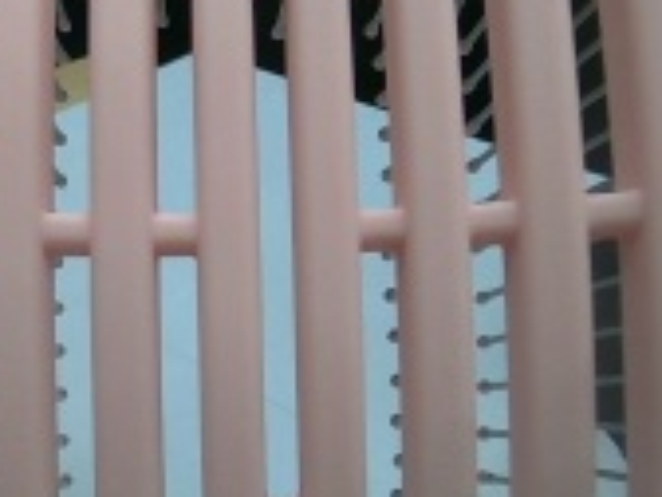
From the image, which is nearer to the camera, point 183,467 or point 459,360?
point 459,360

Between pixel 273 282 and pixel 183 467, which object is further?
pixel 273 282

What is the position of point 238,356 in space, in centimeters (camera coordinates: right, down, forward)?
(-0.8, 0.9, 7.3)

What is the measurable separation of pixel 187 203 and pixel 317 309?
38.0 cm

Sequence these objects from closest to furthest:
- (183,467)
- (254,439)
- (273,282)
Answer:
1. (254,439)
2. (183,467)
3. (273,282)

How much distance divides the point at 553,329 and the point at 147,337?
0.035 metres

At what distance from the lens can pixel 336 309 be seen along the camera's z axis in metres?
0.075

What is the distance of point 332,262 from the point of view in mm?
75

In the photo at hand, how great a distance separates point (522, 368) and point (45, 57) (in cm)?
5.1

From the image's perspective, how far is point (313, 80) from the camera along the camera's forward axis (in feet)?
0.251

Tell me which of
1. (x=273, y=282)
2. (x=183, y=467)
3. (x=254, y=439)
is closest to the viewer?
(x=254, y=439)

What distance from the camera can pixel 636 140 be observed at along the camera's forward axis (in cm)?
8.2

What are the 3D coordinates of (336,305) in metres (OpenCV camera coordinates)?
(0.000, 0.005, 0.075)

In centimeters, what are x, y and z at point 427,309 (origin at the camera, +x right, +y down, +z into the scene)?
(0.8, 0.5, 7.6)

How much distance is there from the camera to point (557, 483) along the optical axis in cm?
7.5

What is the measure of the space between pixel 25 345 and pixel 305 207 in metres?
0.027

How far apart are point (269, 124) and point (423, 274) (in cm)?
48.1

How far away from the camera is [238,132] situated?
73 millimetres

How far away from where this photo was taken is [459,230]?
2.99 inches

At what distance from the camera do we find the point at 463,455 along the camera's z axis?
0.074m

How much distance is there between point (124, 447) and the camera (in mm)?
71
